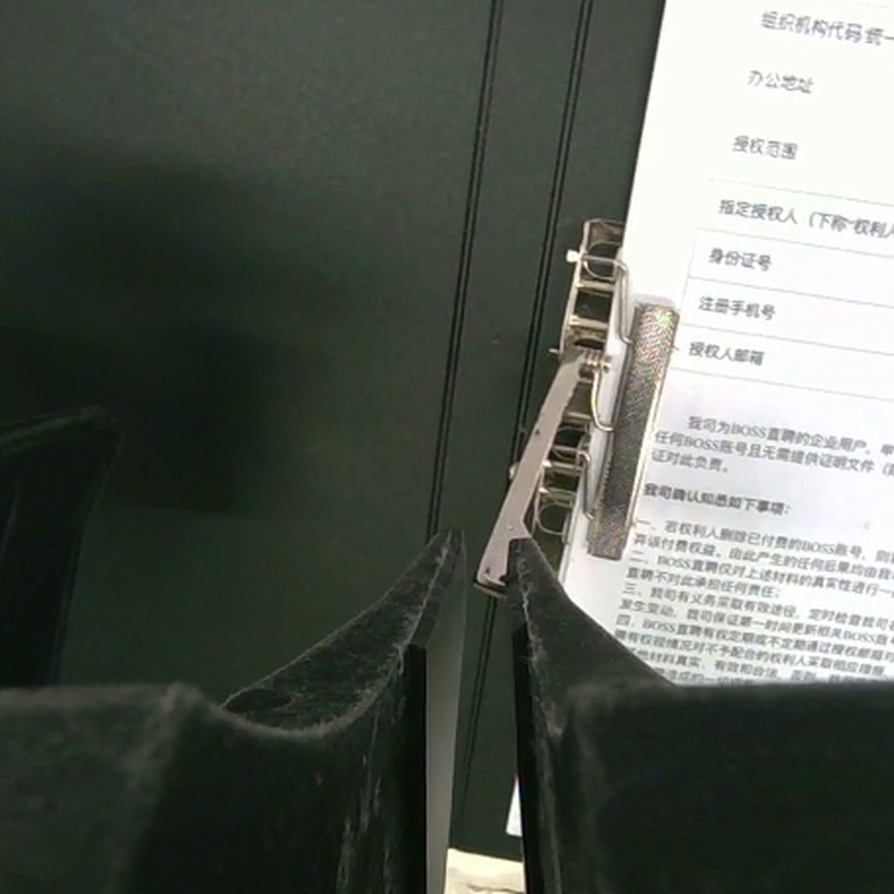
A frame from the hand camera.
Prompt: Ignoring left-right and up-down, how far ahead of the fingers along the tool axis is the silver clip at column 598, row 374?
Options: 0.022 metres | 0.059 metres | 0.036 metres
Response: 0.059 metres

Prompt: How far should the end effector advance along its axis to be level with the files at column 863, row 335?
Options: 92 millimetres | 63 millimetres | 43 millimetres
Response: 63 millimetres

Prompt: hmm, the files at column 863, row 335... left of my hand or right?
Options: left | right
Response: right

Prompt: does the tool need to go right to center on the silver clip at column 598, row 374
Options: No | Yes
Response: Yes

